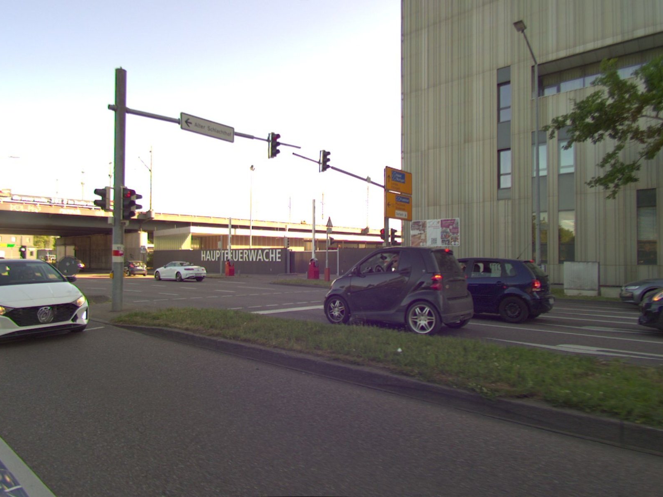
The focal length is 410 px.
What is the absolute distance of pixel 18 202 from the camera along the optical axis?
41.3 m

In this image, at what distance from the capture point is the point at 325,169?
1713 centimetres

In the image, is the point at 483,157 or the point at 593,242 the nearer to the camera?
the point at 593,242

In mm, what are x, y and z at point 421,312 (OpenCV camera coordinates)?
(1535, 1066, 7202)

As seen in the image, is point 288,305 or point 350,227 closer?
point 288,305

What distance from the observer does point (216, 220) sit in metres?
58.0

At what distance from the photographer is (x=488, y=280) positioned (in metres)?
9.54

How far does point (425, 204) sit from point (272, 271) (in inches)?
606

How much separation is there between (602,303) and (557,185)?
10617mm

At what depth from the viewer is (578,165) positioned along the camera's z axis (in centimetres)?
2293

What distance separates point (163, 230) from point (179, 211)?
3.38 metres

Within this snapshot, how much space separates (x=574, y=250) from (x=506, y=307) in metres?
16.5

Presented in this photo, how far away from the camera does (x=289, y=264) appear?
36.4 m

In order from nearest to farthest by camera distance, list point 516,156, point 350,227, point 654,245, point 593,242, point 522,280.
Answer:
1. point 522,280
2. point 654,245
3. point 593,242
4. point 516,156
5. point 350,227

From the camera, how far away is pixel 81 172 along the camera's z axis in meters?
63.1

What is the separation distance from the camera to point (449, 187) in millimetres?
27223

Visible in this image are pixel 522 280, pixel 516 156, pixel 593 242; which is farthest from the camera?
pixel 516 156

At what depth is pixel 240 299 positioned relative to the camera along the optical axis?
1420 centimetres

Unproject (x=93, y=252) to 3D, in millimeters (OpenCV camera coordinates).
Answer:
(-35030, 582, 58846)

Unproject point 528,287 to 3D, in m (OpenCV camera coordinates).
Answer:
(4.18, 0.80, 9.07)

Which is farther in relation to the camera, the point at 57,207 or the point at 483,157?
the point at 57,207

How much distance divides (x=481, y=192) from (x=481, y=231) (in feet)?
7.68

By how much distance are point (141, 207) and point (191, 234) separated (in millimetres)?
37503
